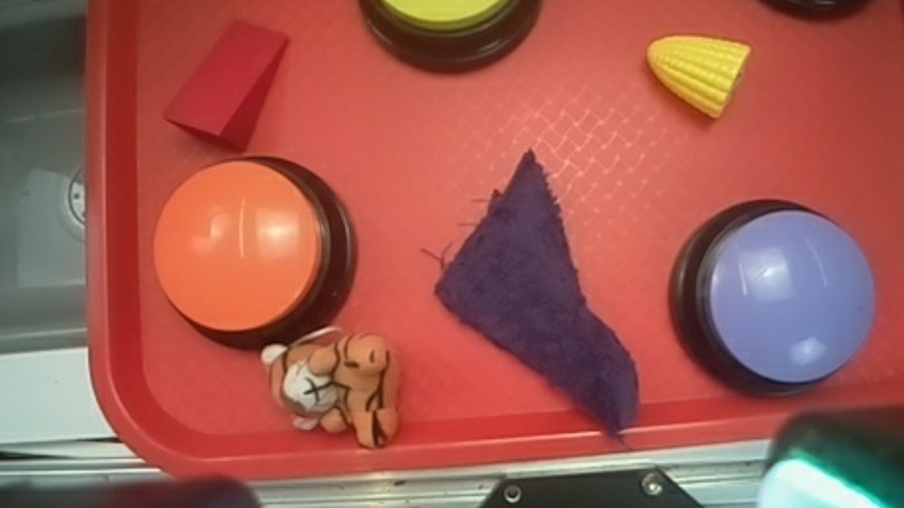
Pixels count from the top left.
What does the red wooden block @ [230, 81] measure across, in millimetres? 37mm
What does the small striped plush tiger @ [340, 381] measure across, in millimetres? 56mm
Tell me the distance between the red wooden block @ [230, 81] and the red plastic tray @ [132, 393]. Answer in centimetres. 15.8cm
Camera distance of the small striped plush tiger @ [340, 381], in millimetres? 283mm
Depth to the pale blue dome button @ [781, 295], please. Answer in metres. 0.272m
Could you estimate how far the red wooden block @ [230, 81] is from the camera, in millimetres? 309mm
